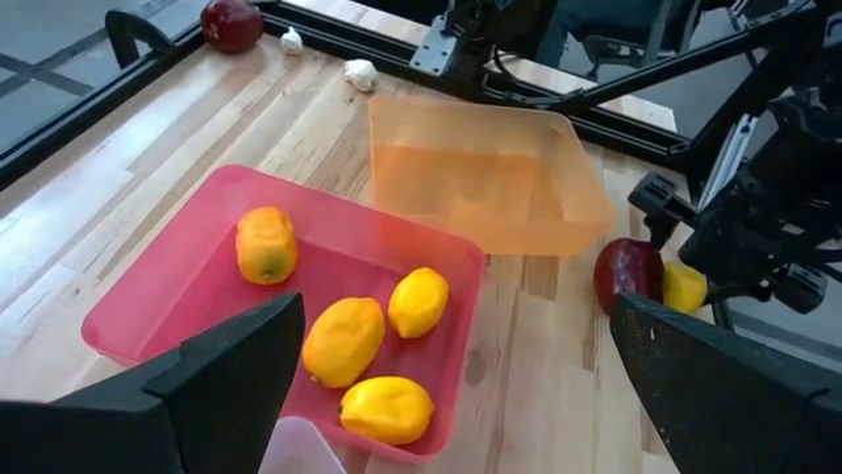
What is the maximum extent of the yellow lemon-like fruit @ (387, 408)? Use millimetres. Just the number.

64

